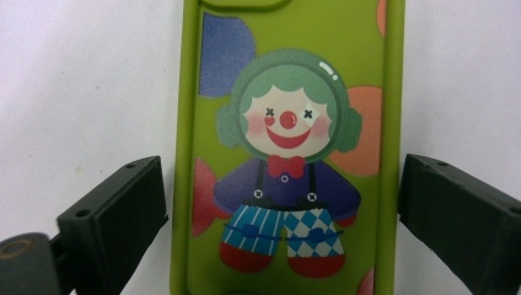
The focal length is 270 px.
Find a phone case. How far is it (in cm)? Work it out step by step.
Location: (286, 189)
Opposite edges: (176, 143), (399, 150)
Size in pixels = sqrt((399 - 176)^2 + (150 - 143)^2) = 223 px
Actual size: about 7.2 cm
Distance from the camera = focal length * actual size / size in pixels = 270 * 7.2 / 223 = 8.7 cm
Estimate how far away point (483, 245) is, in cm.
5.7
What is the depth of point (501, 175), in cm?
10.1
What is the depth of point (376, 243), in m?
0.085
